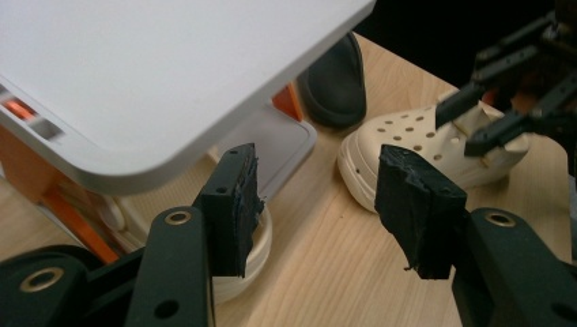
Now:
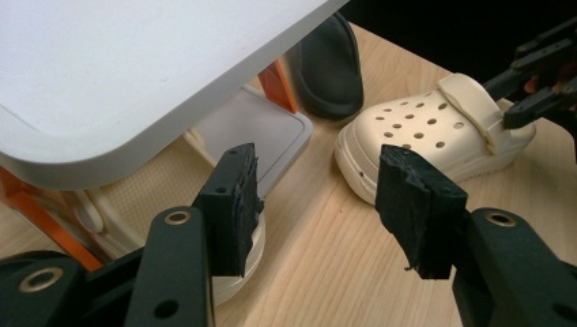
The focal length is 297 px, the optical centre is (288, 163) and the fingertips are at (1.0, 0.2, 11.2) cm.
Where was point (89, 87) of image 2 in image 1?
[133, 107]
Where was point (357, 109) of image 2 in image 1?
[360, 119]
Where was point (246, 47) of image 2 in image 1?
[266, 70]
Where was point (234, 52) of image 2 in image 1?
[256, 77]
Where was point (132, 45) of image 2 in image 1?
[167, 67]
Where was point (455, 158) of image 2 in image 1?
[452, 170]
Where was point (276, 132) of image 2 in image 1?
[283, 140]
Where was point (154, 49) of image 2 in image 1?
[186, 71]
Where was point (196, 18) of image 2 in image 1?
[221, 41]
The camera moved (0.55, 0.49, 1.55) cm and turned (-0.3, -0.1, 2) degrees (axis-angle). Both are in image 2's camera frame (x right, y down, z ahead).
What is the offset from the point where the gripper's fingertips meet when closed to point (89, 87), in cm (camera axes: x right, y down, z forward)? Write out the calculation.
Match in image 1: (133, 107)
Lens distortion: small
Without the rotation = (133, 107) rotated by (0.3, 0.1, -2) degrees = (132, 111)
Shift in x = 132 - 89 = 43 px
Pixels from centre = 132 - 288 = -156 px
Depth = (focal length × move right - pixels from centre × move ahead) / shift = (297 × 0.55 - (-156) × 1.55) / 43 = (163.35 - (-241.8)) / 43 = 405.15 / 43 = 9.4 cm
Right of the camera = (x - centre x) × depth / focal length = (89 - 288) × 9.4 / 297 = -6.3 cm
Down from the camera = (y - centre y) × depth / focal length = (87 - 163) × 9.4 / 297 = -2.4 cm
Offset = (right, down, depth) - fingertips = (-6.3, -2.4, 9.4) - (1.0, 0.2, 11.2) = (-7.3, -2.6, -1.8) cm
Between the fingers? no
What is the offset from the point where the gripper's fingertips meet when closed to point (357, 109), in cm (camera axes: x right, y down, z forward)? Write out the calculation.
Match in image 1: (360, 119)
Lens distortion: small
Without the rotation = (360, 119) rotated by (0.3, 0.1, -2) degrees = (359, 115)
Shift in y = 115 - 109 = 6 px, too small to triangulate
Depth ≈ 35.7 cm
Right of the camera = (x - centre x) × depth / focal length = (357 - 288) × 35.7 / 297 = 8.3 cm
Down from the camera = (y - centre y) × depth / focal length = (109 - 163) × 35.7 / 297 = -6.5 cm
Offset = (right, down, depth) - fingertips = (8.3, -6.5, 35.7) - (1.0, 0.2, 11.2) = (7.3, -6.7, 24.5) cm
Between the fingers? no
